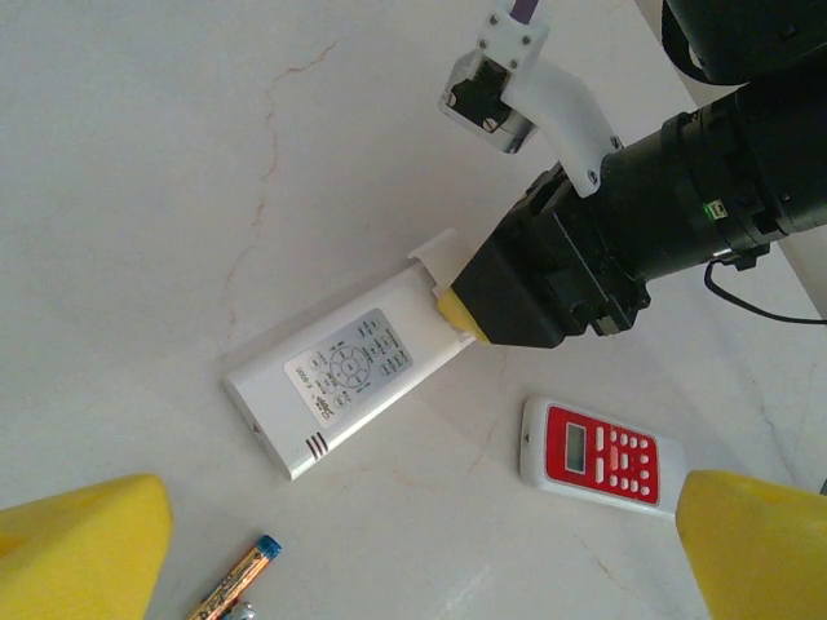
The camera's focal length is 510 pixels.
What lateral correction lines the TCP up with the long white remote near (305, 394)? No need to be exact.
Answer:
left 0.05 metres
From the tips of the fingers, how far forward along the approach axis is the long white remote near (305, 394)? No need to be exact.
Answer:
about 0.12 metres
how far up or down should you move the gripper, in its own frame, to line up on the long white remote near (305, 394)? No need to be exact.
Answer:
down 0.06 metres
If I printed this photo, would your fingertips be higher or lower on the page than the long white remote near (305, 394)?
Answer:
lower
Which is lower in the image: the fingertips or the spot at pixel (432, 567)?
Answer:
the spot at pixel (432, 567)
